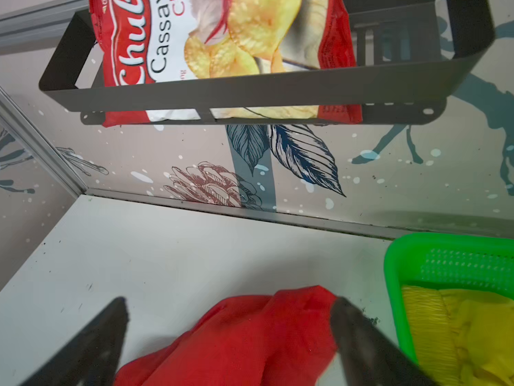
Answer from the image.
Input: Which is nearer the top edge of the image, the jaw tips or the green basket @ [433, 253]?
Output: The green basket @ [433, 253] is nearer the top of the image than the jaw tips.
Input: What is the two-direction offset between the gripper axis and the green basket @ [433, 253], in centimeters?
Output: Aligning the claw with the green basket @ [433, 253] in the gripper frame takes 29 cm to the right and 15 cm down.
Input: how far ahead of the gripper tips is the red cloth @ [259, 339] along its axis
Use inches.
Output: The red cloth @ [259, 339] is 4 in ahead.
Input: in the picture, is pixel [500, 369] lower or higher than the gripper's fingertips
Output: Pixel [500, 369] is lower in the picture.
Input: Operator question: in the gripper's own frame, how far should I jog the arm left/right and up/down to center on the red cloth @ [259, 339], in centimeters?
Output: The in-plane displacement from the gripper axis to the red cloth @ [259, 339] amounts to 4 cm to the right and 20 cm down.
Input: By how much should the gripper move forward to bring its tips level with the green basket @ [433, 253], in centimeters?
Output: 18 cm along the approach axis.
